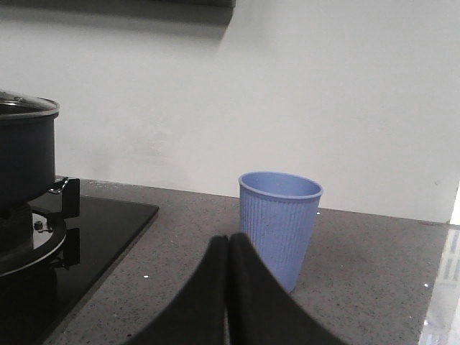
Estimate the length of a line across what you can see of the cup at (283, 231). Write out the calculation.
True size ≈ 6.8 cm
Edge pixels: (240, 220), (310, 238)
Apparent size = √((310 − 240)² + (238 − 220)²) = 72 px
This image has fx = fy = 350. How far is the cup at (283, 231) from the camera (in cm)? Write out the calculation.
Depth = focal length × true size / apparent size = 350 × 6.8 / 72 = 33.1 cm
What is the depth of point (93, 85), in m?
0.598
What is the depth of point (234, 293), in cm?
8.7
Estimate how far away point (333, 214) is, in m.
0.566
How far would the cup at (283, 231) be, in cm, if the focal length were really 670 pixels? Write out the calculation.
Depth = focal length × true size / apparent size = 670 × 6.8 / 72 = 63.3 cm
